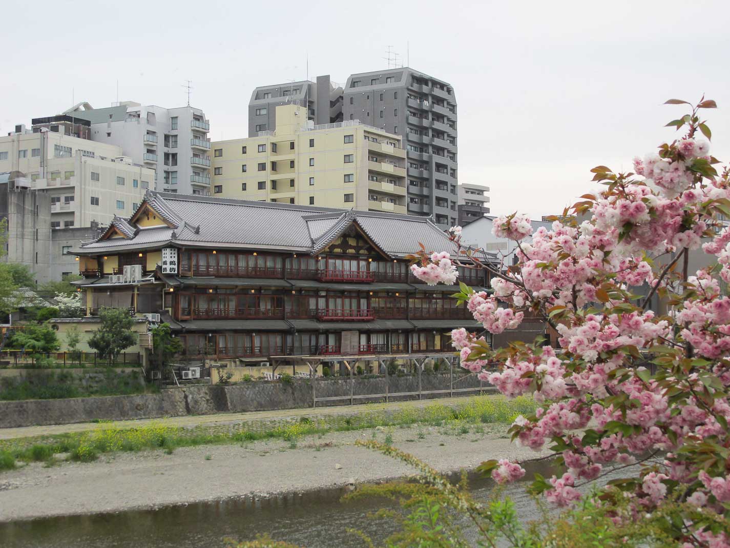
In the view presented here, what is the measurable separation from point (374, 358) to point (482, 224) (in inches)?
1001

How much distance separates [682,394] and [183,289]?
135 feet

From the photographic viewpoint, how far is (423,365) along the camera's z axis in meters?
55.5

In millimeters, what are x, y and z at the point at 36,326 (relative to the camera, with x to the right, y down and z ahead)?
(-16521, 2625, 41438)

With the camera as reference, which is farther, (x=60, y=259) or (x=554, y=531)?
(x=60, y=259)

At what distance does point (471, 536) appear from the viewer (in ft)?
72.8

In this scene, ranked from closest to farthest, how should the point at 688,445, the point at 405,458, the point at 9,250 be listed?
the point at 688,445
the point at 405,458
the point at 9,250

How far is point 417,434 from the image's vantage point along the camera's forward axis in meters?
40.0

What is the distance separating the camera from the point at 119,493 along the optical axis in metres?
28.0

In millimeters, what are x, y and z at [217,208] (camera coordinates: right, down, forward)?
(-9480, -4195, 53188)

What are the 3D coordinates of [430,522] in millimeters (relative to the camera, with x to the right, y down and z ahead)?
(806, 3072, 10219)

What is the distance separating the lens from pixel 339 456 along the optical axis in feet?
114

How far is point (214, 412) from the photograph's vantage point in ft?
143

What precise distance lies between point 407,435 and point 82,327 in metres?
20.3

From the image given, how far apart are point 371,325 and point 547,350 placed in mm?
44896

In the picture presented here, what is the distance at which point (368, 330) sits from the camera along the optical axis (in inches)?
2192

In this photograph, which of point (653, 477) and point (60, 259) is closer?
point (653, 477)

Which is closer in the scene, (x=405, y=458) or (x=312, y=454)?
(x=405, y=458)

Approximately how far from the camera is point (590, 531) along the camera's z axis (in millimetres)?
9828

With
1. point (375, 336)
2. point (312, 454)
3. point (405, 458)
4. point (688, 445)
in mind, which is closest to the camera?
point (688, 445)

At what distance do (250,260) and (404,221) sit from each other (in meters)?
16.7

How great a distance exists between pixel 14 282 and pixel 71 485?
36.0 meters

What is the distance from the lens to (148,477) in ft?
99.3
